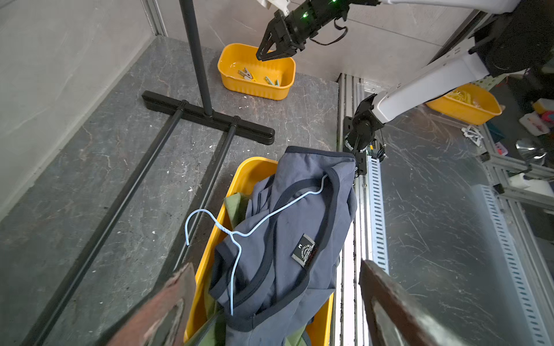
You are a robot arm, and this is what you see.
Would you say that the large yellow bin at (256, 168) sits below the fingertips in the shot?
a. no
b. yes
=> a
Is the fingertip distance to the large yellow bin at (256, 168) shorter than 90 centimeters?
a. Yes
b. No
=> a
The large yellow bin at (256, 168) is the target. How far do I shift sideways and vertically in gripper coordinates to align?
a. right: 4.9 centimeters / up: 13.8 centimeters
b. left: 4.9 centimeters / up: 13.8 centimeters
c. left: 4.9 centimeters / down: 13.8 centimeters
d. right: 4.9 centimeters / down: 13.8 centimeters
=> c
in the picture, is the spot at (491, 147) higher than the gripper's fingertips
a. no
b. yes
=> b
